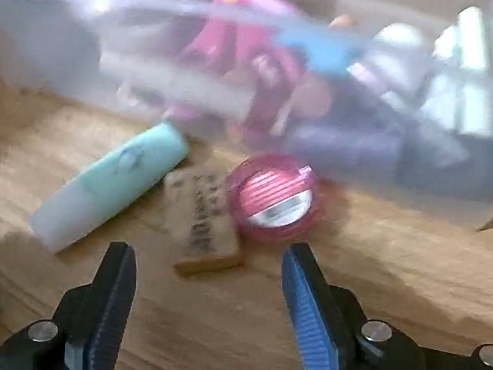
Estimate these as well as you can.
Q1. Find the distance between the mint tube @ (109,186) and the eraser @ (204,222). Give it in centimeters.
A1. about 4.1 centimeters

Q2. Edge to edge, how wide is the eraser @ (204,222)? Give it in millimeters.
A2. about 24 millimeters

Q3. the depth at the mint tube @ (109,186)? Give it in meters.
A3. about 0.154 meters

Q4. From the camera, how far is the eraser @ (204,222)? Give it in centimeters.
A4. about 14.2 centimeters

